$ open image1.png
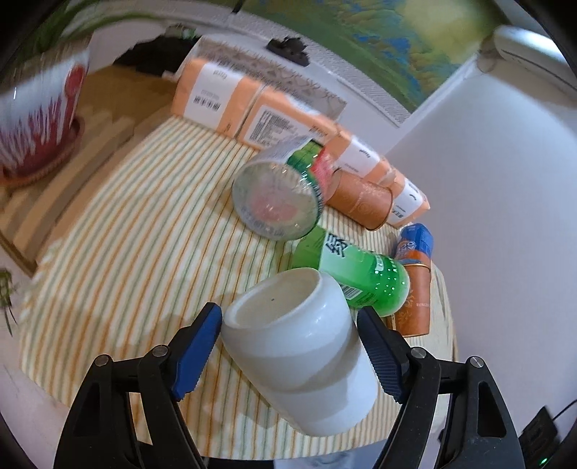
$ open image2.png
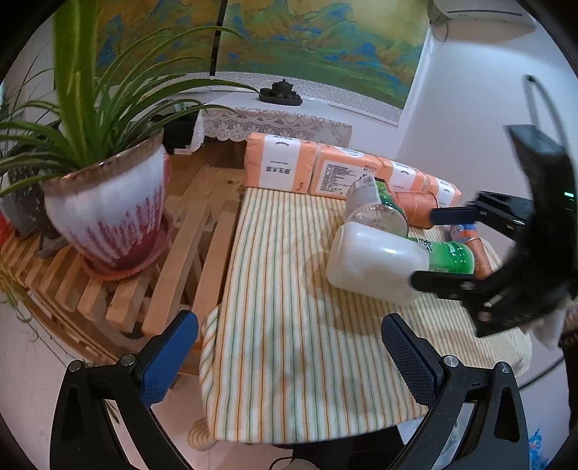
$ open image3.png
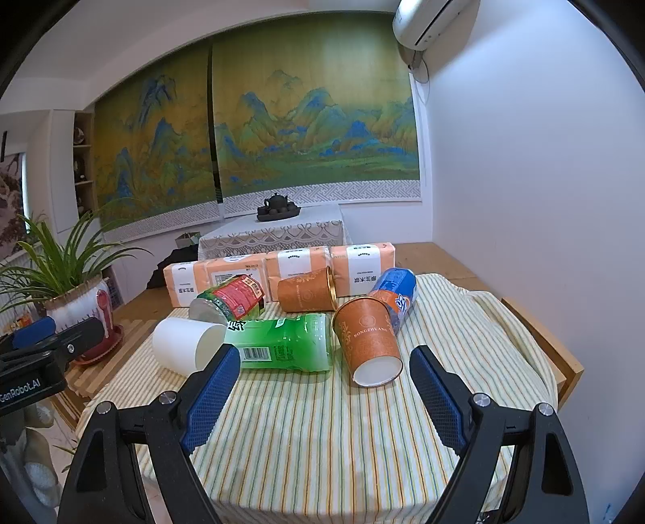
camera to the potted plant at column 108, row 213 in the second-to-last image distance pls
0.143 metres

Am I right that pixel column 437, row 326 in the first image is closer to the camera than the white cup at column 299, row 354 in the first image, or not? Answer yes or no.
no

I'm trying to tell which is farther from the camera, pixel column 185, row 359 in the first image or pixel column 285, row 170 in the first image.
pixel column 285, row 170 in the first image

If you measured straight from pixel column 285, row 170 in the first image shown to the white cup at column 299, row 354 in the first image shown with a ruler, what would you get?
0.130 metres

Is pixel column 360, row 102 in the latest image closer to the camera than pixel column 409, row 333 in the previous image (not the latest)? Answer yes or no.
no

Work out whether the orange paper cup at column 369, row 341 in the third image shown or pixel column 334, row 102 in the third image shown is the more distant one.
pixel column 334, row 102 in the third image shown

